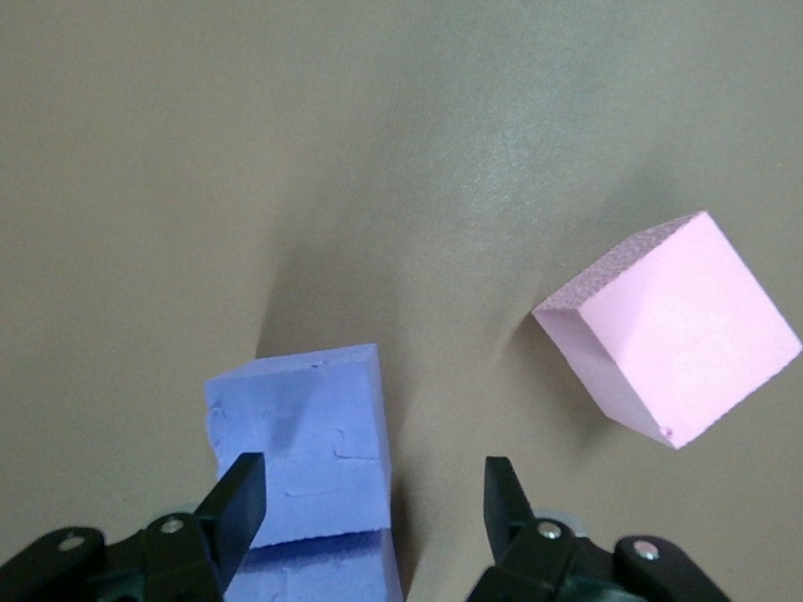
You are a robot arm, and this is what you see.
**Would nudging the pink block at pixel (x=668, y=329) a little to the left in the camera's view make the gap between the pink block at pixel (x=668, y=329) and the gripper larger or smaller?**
Smaller.

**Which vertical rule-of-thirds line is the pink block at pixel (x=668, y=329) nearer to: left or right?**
Right.

